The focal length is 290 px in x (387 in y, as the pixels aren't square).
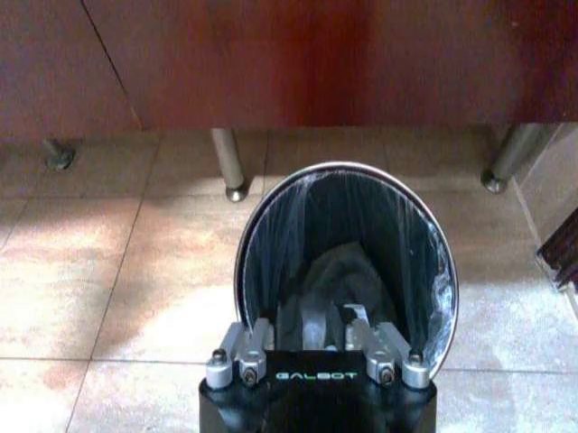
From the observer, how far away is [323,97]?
19.00 inches

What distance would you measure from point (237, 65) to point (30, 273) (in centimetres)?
60.3

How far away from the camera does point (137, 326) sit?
584 mm

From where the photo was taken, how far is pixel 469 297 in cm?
56.4

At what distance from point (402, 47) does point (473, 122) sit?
186mm

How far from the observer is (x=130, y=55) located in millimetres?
447

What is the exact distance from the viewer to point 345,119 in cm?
51.0

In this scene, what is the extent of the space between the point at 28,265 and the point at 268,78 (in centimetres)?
64.4

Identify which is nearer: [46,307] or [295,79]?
[295,79]

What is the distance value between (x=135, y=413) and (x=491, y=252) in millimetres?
721

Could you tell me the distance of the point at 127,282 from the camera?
628mm

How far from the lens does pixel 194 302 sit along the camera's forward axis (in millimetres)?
598

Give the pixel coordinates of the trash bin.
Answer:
[433, 271]

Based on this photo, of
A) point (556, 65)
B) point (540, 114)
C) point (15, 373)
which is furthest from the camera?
point (15, 373)

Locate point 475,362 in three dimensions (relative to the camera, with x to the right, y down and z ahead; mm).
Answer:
(322, 181, 511)

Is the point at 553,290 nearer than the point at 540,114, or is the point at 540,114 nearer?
the point at 540,114

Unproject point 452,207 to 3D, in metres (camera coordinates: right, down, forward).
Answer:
(0.360, -0.027, 0.657)

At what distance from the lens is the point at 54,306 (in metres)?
0.614
